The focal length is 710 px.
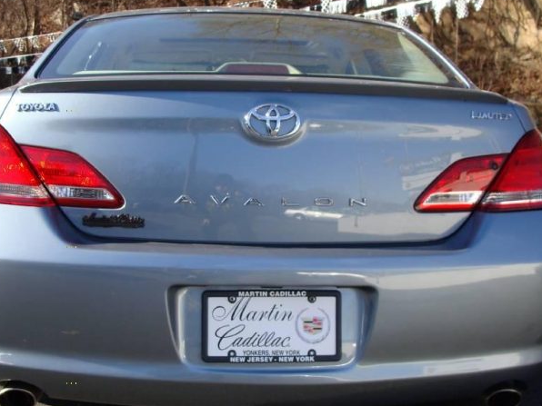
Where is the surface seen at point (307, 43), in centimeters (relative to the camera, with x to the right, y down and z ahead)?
(15, -66, 292)

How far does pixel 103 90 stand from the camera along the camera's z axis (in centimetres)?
195

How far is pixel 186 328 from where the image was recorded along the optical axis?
1.85 meters

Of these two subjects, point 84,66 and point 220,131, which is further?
point 84,66

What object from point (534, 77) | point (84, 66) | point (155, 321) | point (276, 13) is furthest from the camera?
point (534, 77)

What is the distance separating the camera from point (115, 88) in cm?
195

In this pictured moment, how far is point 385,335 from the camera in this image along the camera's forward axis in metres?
1.88

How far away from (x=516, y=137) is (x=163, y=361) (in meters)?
1.18

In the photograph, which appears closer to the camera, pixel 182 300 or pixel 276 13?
pixel 182 300

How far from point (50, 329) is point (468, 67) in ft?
88.6

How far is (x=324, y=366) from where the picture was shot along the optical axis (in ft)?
6.19

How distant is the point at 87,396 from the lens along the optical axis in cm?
190

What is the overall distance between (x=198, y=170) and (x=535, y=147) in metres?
0.98

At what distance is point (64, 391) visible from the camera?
6.23 ft

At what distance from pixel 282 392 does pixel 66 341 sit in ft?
1.92

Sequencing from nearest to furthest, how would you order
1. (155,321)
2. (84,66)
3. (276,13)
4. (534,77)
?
1. (155,321)
2. (84,66)
3. (276,13)
4. (534,77)

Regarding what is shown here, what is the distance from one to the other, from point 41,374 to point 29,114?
2.34 feet

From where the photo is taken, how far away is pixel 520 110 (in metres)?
2.14

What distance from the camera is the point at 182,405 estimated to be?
1893 mm

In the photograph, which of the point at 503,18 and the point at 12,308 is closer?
the point at 12,308

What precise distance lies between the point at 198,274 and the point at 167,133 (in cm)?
40

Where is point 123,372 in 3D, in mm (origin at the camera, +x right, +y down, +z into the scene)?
(-388, 446, 1848)

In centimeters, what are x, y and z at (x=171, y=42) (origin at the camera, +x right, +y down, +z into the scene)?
(-39, -64, 279)
